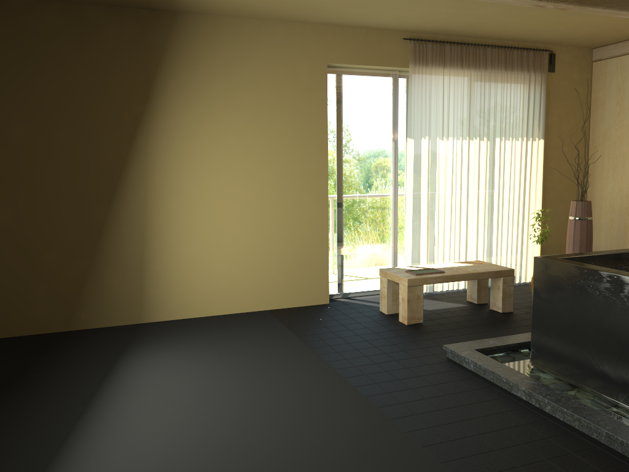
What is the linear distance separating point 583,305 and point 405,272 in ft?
6.06

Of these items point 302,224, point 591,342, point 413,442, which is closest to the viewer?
point 413,442

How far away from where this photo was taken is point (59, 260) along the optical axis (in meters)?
4.48

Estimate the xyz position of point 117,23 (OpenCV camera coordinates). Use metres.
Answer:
(-1.61, -1.67, 4.46)

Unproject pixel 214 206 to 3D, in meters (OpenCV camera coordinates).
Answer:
(-0.90, -0.19, 4.89)

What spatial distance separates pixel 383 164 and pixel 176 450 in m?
3.74

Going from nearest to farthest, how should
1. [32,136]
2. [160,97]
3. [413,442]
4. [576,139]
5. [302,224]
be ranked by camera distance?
[413,442] < [32,136] < [160,97] < [302,224] < [576,139]

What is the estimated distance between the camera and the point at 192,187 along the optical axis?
4806mm

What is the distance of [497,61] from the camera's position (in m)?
5.74

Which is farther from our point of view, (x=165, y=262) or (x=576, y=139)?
(x=576, y=139)

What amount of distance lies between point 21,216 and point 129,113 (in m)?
1.19

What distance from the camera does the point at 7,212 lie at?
4.32 m

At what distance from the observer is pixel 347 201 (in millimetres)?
5534

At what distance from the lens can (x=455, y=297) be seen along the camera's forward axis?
560 cm

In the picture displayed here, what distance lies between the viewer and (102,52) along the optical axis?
14.6ft

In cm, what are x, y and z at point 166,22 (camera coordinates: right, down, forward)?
(-125, -173, 459)

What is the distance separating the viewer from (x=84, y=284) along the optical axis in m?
4.57

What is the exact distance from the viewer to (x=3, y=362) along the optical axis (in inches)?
151

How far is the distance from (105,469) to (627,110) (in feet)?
19.6

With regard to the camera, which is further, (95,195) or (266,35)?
(266,35)

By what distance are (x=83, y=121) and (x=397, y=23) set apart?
2923 mm

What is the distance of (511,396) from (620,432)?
673 mm

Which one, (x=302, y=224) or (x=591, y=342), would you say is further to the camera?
(x=302, y=224)
